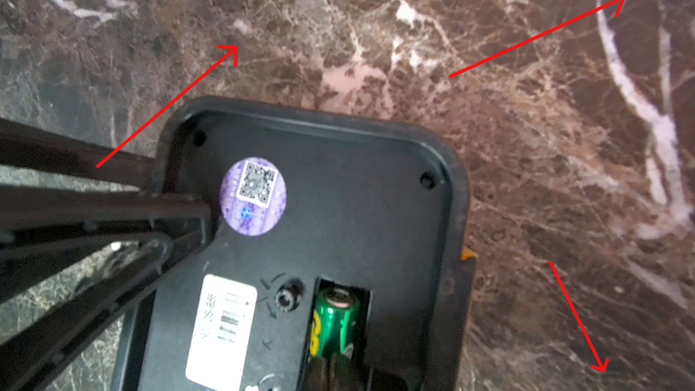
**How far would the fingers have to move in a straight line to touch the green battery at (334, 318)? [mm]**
15 millimetres

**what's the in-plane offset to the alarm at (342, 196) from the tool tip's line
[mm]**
right: 5 millimetres; up: 41 millimetres

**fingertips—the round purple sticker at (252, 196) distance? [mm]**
53 millimetres

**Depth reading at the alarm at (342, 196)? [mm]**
98 millimetres

